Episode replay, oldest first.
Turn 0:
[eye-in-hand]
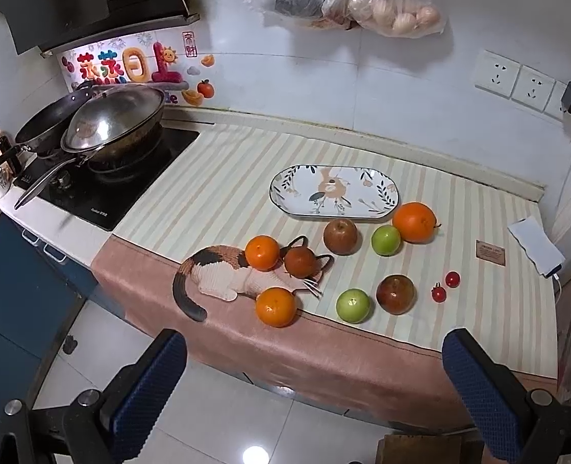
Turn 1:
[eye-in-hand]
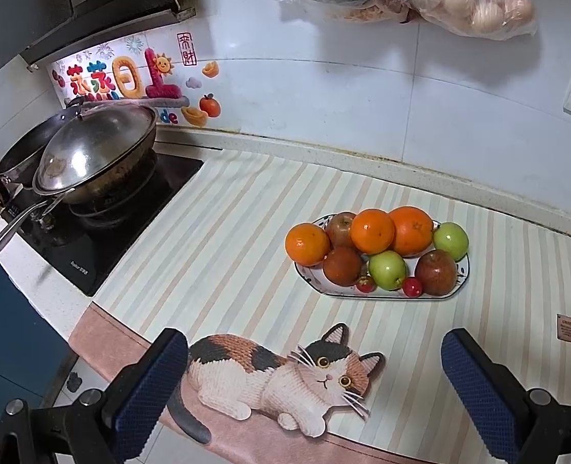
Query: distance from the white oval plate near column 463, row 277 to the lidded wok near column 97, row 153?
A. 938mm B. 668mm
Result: B.
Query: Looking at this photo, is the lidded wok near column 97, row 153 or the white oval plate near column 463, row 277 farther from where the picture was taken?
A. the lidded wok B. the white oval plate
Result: A.
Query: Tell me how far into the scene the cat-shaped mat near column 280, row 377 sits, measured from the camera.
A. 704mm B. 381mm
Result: B.
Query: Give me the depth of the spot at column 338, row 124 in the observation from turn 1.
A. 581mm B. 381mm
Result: A.
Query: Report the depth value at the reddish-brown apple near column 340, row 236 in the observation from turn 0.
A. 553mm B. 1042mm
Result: A.
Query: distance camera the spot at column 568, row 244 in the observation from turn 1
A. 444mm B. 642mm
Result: A.
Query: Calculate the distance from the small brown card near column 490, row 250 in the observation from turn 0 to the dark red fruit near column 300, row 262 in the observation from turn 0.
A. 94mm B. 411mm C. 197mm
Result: B.
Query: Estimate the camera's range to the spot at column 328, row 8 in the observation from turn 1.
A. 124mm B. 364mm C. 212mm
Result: B.
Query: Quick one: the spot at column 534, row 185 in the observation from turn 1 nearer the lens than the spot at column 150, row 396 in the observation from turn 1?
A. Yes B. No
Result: B.
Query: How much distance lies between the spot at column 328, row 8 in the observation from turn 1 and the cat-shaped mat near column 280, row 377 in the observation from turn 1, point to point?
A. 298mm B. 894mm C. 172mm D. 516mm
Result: D.
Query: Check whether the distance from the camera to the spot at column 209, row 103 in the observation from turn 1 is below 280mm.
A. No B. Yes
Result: A.
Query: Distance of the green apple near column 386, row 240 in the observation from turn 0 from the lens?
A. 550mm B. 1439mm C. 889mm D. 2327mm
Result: A.
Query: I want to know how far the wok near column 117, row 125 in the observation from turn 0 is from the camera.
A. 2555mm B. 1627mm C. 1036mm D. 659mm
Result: D.
